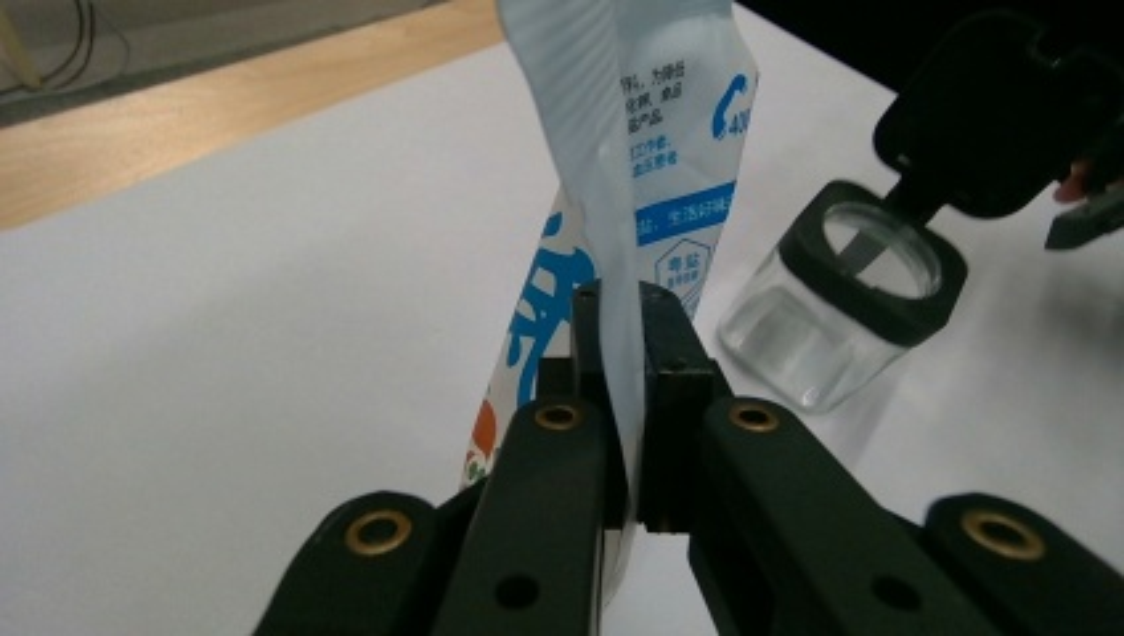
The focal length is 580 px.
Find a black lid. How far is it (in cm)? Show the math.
Position in the image: (1008, 104)
Opposite edges: (936, 50), (1062, 175)
Size in the image = sqrt((1062 - 936)^2 + (175 - 50)^2) = 177 px
Real size ≈ 7.5 cm
Distance from the camera = focal length * real size / size in the image = 580 * 7.5 / 177 = 24.6 cm
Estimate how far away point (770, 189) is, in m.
0.41
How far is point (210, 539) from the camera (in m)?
0.19
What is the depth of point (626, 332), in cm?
7.7
